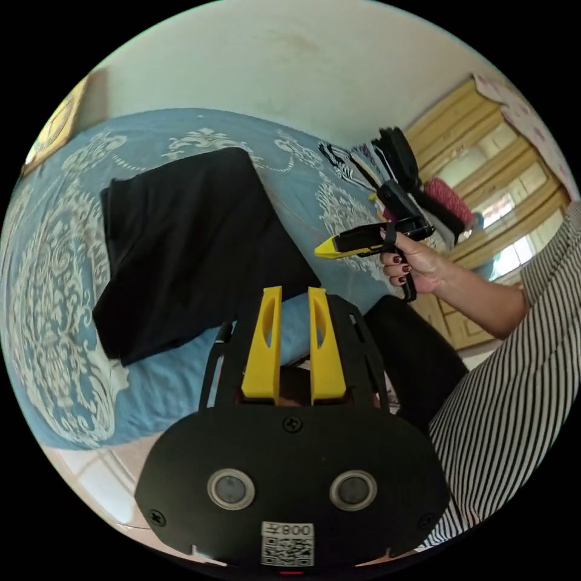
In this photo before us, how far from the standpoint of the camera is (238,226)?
0.821 ft

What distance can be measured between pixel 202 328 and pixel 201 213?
0.173 meters

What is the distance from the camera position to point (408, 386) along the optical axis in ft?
0.972

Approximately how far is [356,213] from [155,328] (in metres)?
0.616

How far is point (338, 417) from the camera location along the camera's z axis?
0.047 m

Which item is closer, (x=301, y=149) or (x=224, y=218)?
(x=224, y=218)

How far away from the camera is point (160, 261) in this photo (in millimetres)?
174

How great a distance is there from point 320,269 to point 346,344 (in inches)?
9.81

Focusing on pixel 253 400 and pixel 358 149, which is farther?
pixel 358 149

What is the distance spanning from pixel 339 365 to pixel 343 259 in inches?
12.69

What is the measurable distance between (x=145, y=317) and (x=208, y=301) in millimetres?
79

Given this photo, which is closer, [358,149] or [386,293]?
[386,293]

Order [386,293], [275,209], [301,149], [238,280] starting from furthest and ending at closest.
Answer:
1. [301,149]
2. [386,293]
3. [275,209]
4. [238,280]

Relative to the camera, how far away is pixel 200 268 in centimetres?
20.0

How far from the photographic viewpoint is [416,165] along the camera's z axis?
63.3 cm

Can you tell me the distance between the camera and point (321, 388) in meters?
0.062

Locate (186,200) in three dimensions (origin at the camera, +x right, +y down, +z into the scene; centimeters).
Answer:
(-16.9, -15.2, 21.6)

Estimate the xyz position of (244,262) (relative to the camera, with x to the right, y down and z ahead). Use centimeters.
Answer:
(-6.8, -4.5, 23.3)

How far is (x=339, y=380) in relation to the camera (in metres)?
0.065

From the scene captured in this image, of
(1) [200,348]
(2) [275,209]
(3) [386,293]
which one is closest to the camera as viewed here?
(1) [200,348]

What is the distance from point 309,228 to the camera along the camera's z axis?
1.175 feet

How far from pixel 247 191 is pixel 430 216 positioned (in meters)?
1.036

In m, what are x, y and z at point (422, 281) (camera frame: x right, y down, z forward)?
(0.184, -0.019, 0.199)
